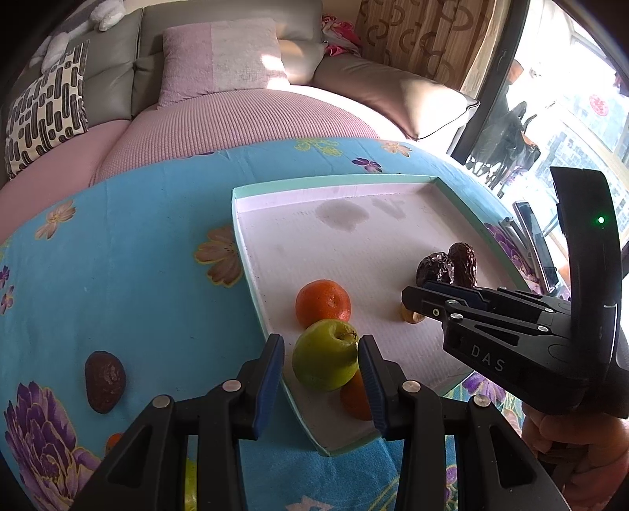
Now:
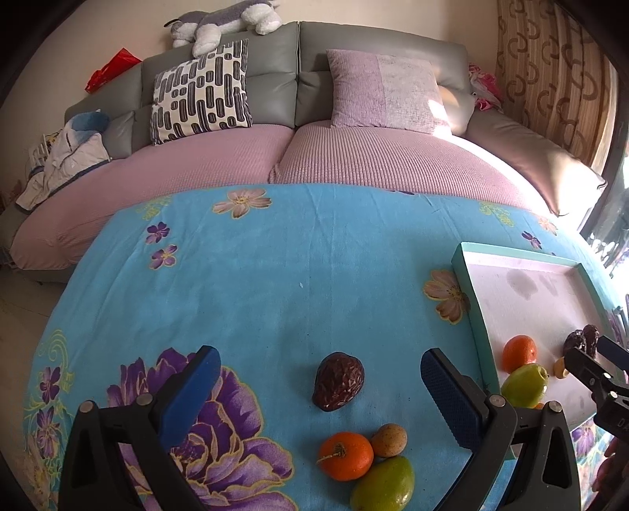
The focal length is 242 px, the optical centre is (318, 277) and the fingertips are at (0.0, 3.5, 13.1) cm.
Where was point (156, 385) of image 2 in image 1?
out of view
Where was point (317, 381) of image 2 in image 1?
[86, 386]
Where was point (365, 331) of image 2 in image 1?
[132, 321]
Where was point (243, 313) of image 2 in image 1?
[51, 333]
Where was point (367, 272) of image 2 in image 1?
[140, 255]
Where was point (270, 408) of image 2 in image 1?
[75, 418]
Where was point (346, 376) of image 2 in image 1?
[97, 376]
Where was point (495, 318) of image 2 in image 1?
[291, 265]
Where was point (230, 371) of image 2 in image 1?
[50, 390]
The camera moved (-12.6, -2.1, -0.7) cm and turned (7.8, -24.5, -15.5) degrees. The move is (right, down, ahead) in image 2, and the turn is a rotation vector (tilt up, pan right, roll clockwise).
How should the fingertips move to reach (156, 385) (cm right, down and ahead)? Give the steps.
Same point in image 1: out of view, so can't triangulate
Estimated depth ≈ 16.0 cm
Right of the camera ≈ -14.2 cm
Down from the camera ≈ 9.5 cm
Offset = (right, down, depth) − fingertips = (-14.2, 9.5, 16.0) − (0.0, 3.5, 13.1) = (-14.2, 6.0, 2.9) cm
If I closed now, would that point be between the fingertips? no
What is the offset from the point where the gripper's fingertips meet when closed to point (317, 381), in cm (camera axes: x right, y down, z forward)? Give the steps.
Same point in image 1: (86, 386)
Lens distortion: too large to triangulate
Estimated depth ≈ 16.0 cm
Right of the camera ≈ -0.1 cm
Down from the camera ≈ 7.4 cm
Offset = (right, down, depth) − fingertips = (-0.1, 7.4, 16.0) − (0.0, 3.5, 13.1) = (-0.1, 3.9, 2.9) cm
If I closed now, would that point be between the fingertips? no
